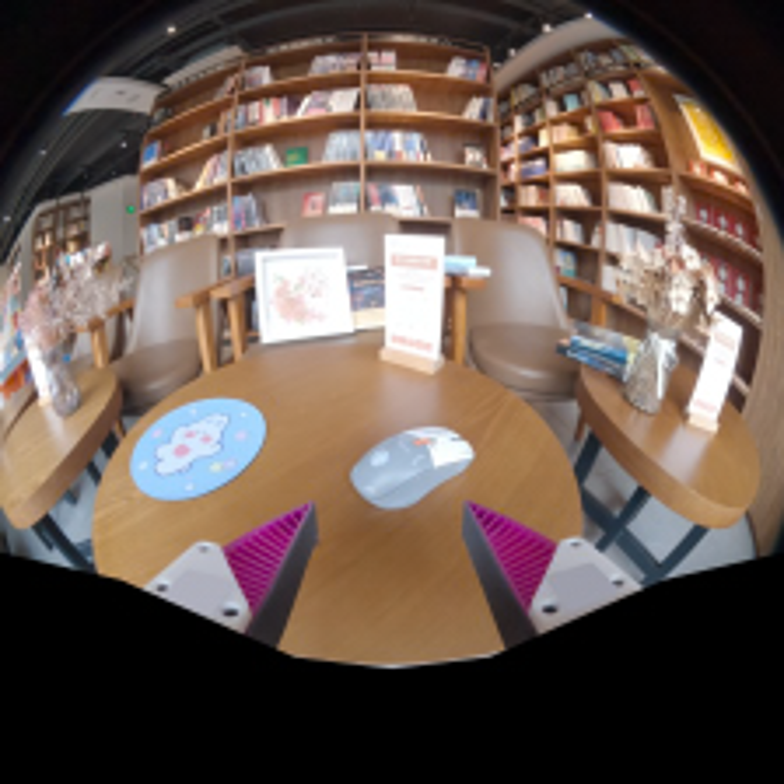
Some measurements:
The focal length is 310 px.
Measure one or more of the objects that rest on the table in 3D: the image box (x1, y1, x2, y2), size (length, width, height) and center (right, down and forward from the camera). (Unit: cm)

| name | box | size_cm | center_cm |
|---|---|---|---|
| grey computer mouse | [350, 427, 472, 508] | [11.7, 5.2, 4.0] | [2.2, 7.1, 28.7] |

